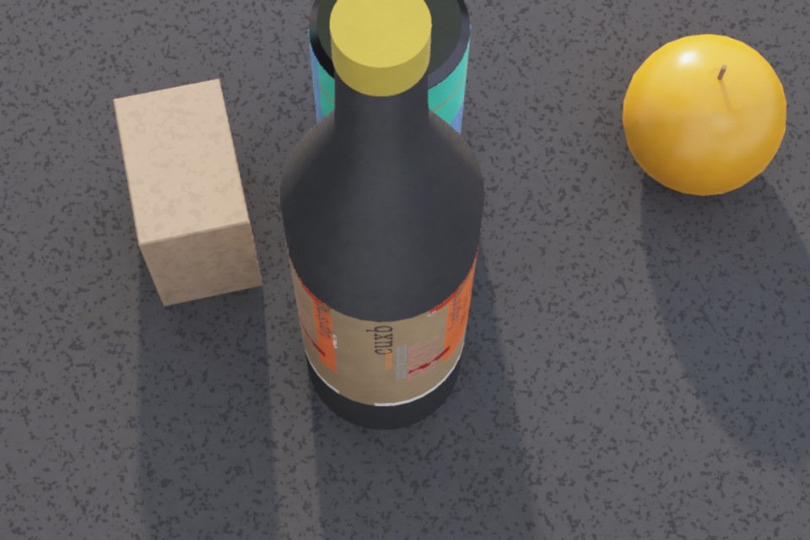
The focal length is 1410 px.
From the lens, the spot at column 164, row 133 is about 652mm away.
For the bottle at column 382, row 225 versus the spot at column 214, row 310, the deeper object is the spot at column 214, row 310.
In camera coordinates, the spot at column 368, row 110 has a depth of 435mm.
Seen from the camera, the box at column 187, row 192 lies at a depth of 640mm.
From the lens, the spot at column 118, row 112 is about 656mm away.
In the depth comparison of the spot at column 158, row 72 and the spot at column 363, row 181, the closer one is the spot at column 363, row 181.
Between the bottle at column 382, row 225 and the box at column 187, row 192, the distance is 181mm.
